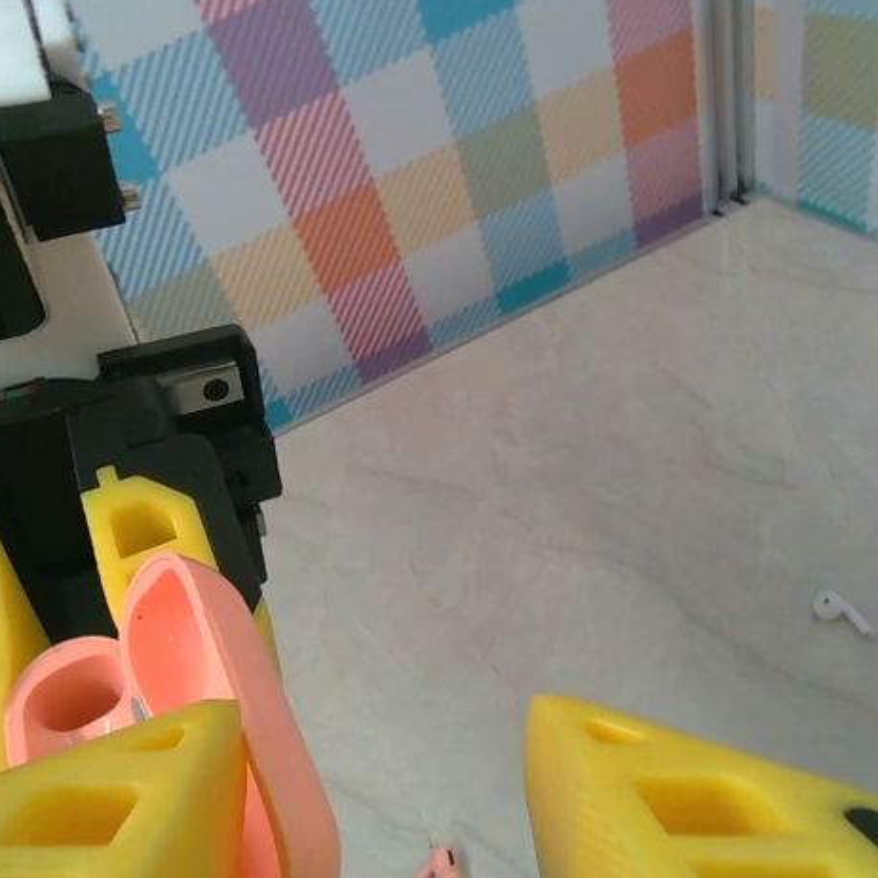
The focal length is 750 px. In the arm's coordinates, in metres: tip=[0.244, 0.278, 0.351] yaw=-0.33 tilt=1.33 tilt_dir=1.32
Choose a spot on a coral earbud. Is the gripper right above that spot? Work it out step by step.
Coral earbud: pixel (438, 871)
Going straight down, the gripper lands: below the picture
Error right in the picture: about -0.071 m
Error up in the picture: about 0.108 m
Picture right, in the arm's axes = (cos(yaw), sin(yaw)) = (cos(-0.33), sin(-0.33)) = (0.946, -0.324)
Picture up, in the arm's axes = (-sin(yaw), cos(yaw)) = (0.324, 0.946)
Move = error right * picture right + error up * picture up = -0.071 * (0.946, -0.324) + 0.108 * (0.324, 0.946) = (-0.032, 0.125) m
Goal = tip + move = (0.244, 0.278) + (-0.032, 0.125) = (0.212, 0.403) m
Length of the move = sqrt((-0.032)^2 + 0.125^2) = 0.129 m
Lined up (within 0.02 m)? 0.129 >= 0.02, so no
